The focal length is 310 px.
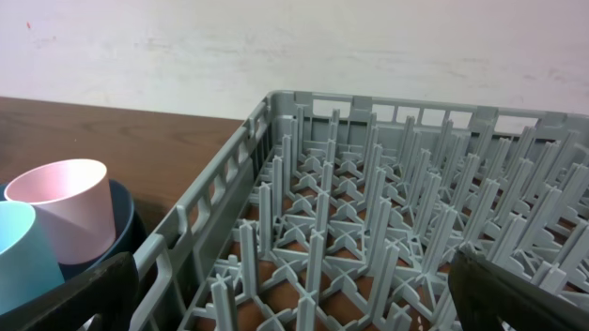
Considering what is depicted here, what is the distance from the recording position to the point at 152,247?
0.20 m

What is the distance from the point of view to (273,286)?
29.0 cm

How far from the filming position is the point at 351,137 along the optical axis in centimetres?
51.0

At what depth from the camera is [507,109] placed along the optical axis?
0.46 meters

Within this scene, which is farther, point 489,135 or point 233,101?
point 233,101

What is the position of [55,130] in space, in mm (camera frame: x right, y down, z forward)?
(-454, -66, 574)

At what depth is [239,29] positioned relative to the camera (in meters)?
0.56

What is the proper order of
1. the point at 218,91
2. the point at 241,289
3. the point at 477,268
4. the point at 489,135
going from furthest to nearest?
the point at 218,91 → the point at 489,135 → the point at 241,289 → the point at 477,268

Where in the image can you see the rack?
[373,186]

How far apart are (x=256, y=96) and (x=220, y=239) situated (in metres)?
0.36

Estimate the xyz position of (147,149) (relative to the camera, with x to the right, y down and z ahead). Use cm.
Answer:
(-25.0, -2.7, 51.8)

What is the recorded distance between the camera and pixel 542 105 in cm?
53.1

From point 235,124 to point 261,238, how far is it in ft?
1.20

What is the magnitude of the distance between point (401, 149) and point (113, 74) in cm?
60.2

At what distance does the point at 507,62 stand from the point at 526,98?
0.252 feet

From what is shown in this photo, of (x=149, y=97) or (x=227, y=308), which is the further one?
(x=149, y=97)

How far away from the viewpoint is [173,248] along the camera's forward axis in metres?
0.24

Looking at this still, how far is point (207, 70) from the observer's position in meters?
0.60
